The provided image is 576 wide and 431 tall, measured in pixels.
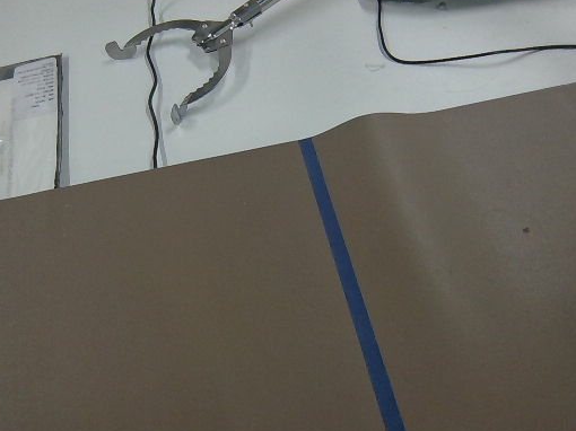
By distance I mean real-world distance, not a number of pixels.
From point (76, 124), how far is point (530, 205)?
0.455 meters

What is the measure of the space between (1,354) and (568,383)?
13.18 inches

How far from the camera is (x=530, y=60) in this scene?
585 mm

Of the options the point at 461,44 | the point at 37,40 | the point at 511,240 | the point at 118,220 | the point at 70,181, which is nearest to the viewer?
the point at 511,240

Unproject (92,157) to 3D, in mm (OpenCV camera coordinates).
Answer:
(-201, -59, 543)

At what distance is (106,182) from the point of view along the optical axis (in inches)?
15.27

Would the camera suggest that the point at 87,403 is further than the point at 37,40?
No

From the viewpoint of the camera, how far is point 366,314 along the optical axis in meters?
0.318

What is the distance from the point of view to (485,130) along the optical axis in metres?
0.393

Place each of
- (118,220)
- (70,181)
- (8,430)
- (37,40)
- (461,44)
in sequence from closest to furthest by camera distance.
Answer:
(8,430) < (118,220) < (70,181) < (461,44) < (37,40)

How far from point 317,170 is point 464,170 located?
0.104 m

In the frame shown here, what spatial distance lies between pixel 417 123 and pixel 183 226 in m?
0.189

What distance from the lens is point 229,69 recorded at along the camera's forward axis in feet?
1.981

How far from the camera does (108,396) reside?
30.2 cm

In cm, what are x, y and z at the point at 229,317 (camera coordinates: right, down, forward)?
(-3.6, 6.3, 32.3)

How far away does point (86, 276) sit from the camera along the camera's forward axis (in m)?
0.347

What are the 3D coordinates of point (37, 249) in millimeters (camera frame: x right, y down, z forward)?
(-172, 24, 361)

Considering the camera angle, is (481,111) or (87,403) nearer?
(87,403)

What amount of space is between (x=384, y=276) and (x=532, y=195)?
0.397 feet

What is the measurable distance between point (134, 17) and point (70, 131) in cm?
19.2

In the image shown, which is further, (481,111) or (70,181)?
(70,181)

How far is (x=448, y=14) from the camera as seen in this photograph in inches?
24.89

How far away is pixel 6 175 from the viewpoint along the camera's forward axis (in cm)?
53.3
